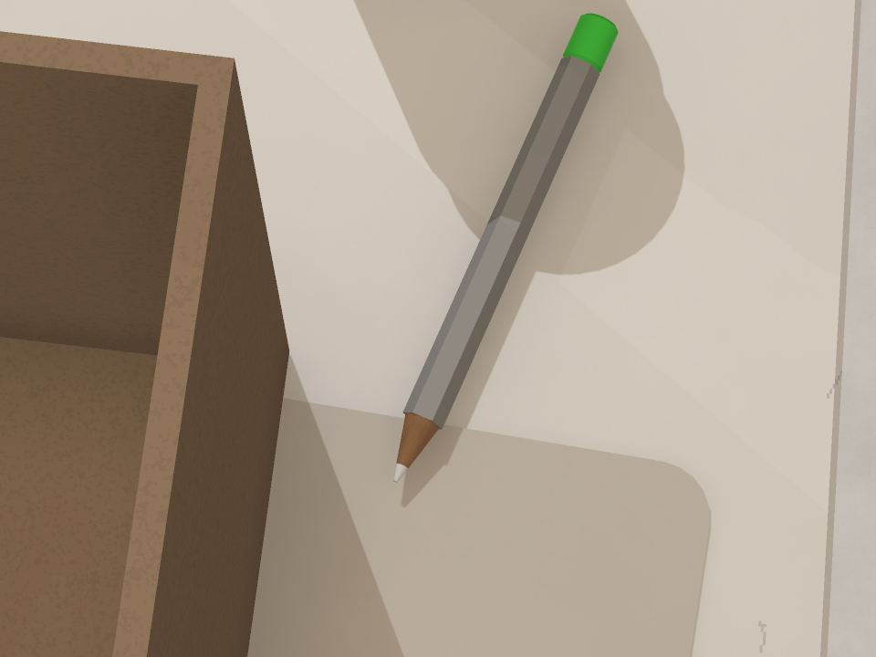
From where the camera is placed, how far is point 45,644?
0.73 metres

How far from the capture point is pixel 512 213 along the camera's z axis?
2.471ft

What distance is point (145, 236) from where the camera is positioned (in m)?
0.64

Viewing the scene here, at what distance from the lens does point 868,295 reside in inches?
64.48

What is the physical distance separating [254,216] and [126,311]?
10.4 cm

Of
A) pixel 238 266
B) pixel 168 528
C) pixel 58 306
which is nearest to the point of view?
pixel 168 528

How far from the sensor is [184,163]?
0.59 m

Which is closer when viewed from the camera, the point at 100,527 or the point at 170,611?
the point at 170,611

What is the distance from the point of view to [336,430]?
0.75m

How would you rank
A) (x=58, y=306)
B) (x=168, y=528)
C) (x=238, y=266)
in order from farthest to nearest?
(x=58, y=306) > (x=238, y=266) > (x=168, y=528)

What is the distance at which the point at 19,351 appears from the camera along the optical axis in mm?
751

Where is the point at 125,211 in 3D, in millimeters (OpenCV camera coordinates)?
(-67, -25, 626)

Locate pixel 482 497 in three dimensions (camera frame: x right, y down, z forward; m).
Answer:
(0.011, 0.043, 0.744)

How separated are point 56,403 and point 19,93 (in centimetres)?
20.1

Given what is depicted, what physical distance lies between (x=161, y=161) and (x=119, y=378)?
0.17 meters

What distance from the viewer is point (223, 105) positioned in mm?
539

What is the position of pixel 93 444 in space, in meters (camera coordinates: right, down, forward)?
(-0.088, 0.030, 0.745)

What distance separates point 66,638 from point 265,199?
0.13 meters

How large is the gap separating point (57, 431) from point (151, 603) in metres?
0.24

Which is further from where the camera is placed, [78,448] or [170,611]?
[78,448]

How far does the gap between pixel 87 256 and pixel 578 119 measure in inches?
6.18

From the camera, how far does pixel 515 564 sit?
74.0cm
